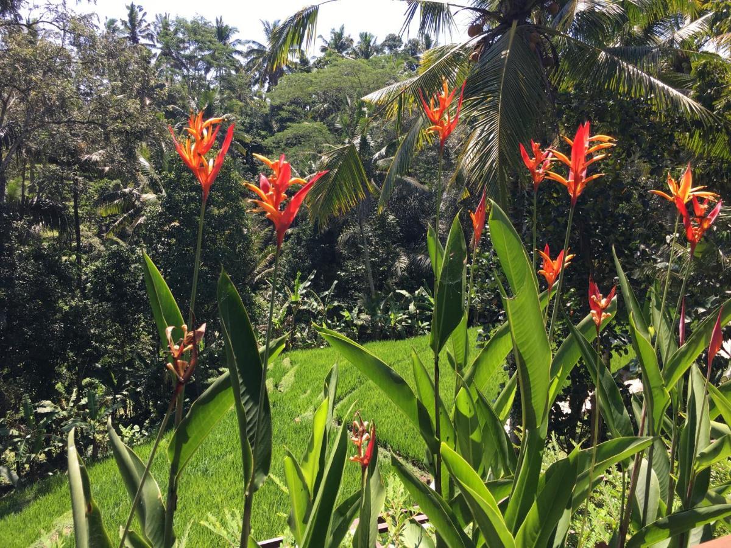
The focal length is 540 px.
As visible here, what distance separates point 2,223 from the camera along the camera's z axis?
30.3 feet

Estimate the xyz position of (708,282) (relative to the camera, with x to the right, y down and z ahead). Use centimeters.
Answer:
(197, 5, 310)

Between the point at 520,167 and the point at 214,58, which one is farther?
the point at 214,58

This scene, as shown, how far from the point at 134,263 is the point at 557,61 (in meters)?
7.56

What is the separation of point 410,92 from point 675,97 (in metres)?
2.12

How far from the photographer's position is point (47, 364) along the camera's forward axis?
8.87m

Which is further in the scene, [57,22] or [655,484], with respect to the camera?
[57,22]

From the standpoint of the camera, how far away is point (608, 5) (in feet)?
16.2

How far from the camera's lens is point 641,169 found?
16.3 ft

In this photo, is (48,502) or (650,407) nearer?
(650,407)

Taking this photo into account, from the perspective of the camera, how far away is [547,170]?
1.17 metres

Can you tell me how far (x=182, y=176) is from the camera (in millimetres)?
9281

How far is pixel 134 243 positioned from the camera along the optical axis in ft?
34.8

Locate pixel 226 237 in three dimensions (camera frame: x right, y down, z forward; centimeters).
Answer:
(-249, -65, 966)

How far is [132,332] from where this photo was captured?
9602 mm

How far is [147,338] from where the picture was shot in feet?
32.7

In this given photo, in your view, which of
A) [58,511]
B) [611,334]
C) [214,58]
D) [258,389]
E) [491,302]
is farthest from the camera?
[214,58]

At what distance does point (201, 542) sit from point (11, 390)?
20.9ft

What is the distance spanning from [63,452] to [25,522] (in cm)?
390

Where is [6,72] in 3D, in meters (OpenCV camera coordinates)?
(-5.66, -3.17, 8.52)

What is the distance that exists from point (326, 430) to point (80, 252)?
13298 mm

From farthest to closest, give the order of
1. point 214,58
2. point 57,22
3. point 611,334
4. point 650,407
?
point 214,58
point 57,22
point 611,334
point 650,407

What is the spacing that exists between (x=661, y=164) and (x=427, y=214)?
13.1 metres
